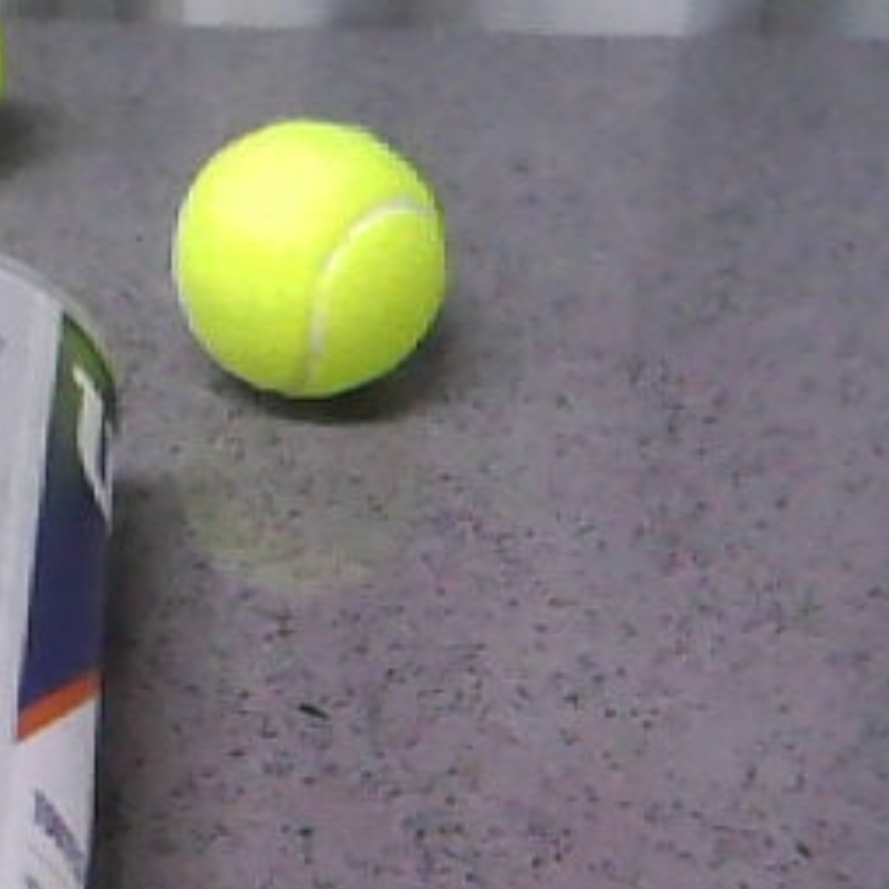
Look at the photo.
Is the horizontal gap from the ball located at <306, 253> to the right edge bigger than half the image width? Yes.
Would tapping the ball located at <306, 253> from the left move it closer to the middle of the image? Yes.
